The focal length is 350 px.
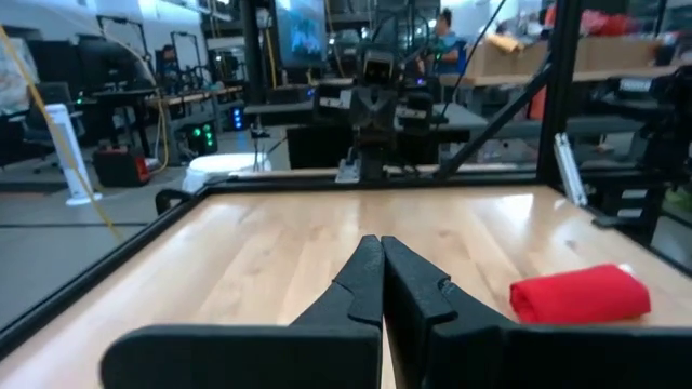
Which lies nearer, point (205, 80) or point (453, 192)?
point (453, 192)

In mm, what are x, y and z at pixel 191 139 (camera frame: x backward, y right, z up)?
(-4709, -2117, 803)

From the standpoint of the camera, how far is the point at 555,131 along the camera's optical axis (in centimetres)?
68.9

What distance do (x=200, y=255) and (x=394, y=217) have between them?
0.324 meters

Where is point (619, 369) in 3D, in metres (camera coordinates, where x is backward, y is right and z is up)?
(-0.035, 0.028, -0.017)

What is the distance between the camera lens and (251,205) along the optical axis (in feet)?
2.368

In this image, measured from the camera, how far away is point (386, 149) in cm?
74.4

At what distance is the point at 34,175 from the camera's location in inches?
179.26

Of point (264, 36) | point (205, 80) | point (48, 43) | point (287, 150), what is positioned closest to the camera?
point (264, 36)

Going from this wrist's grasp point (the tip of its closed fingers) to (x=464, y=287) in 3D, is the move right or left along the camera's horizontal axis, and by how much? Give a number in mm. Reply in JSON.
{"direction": "right", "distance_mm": 128}

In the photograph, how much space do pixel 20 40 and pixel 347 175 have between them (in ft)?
16.841

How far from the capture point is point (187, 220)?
2.184 feet

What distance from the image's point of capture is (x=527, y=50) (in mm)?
1721

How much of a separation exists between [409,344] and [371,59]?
54.3cm

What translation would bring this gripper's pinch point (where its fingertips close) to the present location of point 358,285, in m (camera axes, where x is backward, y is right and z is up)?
(0.037, -0.008, 0.001)

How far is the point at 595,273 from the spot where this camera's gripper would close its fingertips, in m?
0.359

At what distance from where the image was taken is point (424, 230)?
1.870 ft

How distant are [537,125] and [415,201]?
4.297ft

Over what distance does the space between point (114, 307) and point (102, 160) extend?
13.798 ft

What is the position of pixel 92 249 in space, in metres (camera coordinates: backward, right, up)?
(-2.619, -1.937, -0.375)

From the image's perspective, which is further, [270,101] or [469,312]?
[270,101]

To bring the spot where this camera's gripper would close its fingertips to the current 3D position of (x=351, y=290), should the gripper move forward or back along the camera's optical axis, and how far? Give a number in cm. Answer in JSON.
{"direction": "back", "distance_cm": 4.0}

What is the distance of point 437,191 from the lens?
74.2 cm

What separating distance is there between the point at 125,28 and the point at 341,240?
17.580 feet

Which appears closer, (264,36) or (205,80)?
(264,36)

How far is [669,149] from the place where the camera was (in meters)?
0.696

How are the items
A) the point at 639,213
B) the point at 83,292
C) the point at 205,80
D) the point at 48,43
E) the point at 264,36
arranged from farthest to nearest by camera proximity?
1. the point at 205,80
2. the point at 48,43
3. the point at 264,36
4. the point at 639,213
5. the point at 83,292
